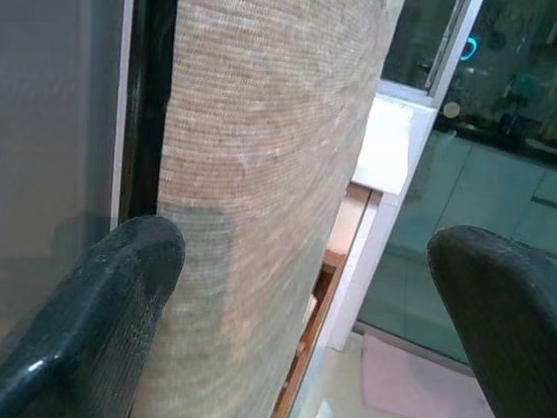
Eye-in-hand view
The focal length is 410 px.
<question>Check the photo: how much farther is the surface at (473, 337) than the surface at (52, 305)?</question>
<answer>21 millimetres</answer>
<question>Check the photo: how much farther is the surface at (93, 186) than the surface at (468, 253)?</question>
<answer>30 millimetres</answer>
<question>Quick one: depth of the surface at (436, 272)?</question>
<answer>98 millimetres</answer>
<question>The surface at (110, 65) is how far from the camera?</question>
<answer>101 millimetres</answer>
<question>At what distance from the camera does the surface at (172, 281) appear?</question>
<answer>99 millimetres</answer>
